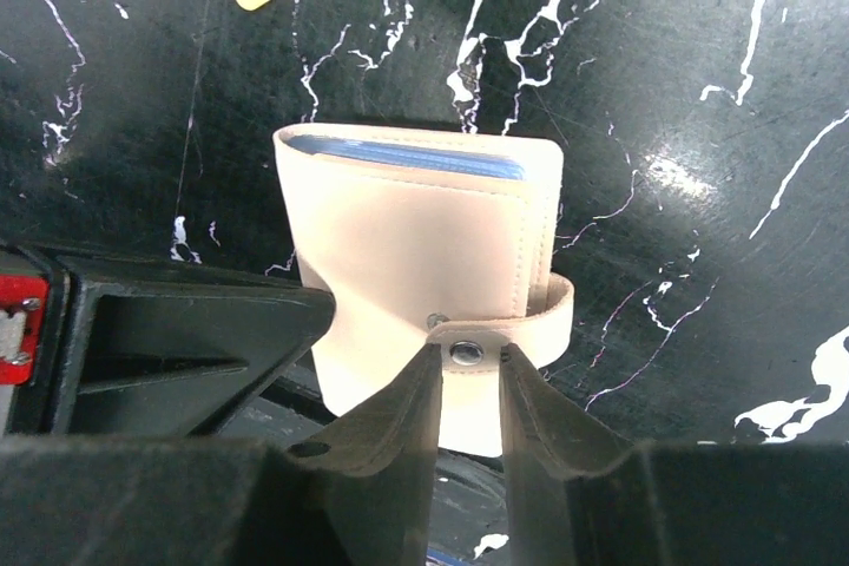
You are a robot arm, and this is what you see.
- TCP approach offset of the card holder @ x=423, y=206: 2.3 centimetres
- TCP lateral offset to the card holder @ x=423, y=206: left: 1.1 centimetres
